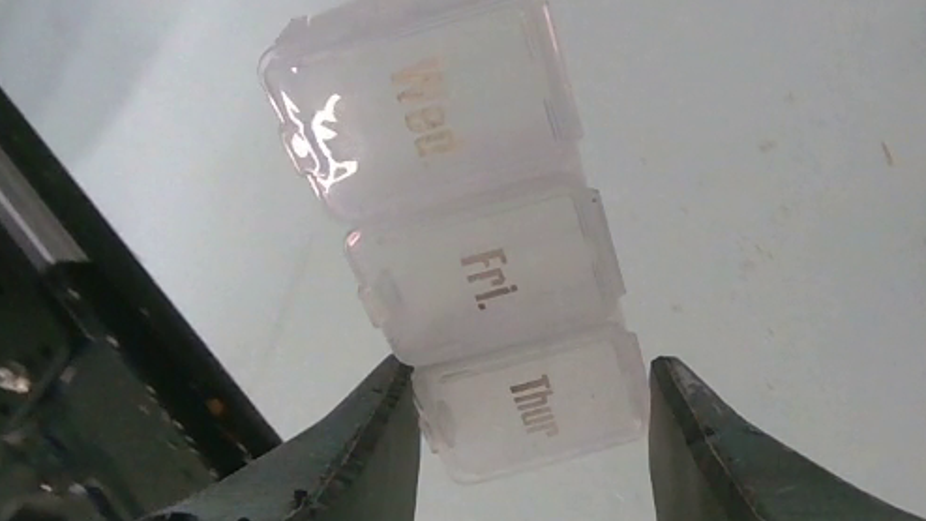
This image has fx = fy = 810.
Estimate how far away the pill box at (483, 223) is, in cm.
12.6
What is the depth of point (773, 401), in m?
0.272
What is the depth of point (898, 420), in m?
0.260
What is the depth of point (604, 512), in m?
0.293
